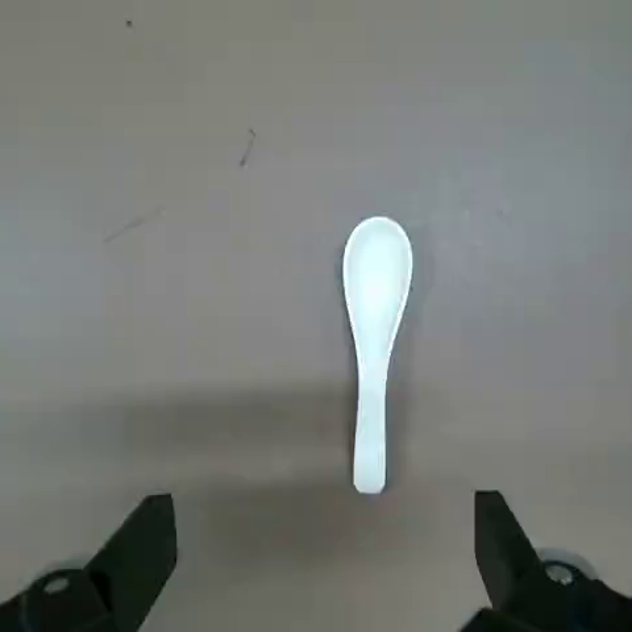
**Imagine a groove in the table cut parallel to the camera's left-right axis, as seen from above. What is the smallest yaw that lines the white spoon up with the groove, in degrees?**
90 degrees

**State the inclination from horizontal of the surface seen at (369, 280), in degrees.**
4 degrees

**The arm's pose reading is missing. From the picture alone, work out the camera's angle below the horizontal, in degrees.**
85 degrees

